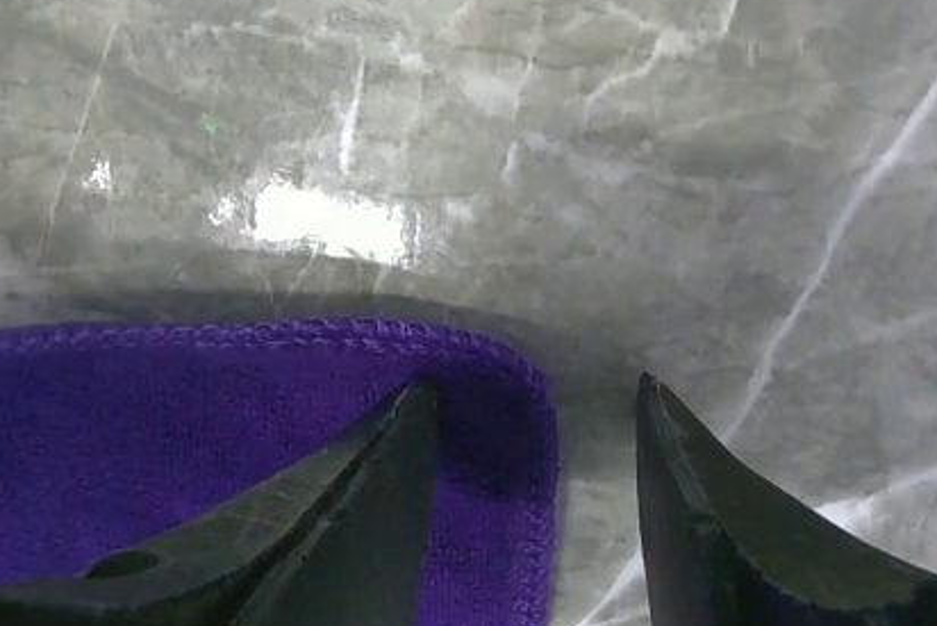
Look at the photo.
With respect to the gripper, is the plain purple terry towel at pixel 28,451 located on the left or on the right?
left
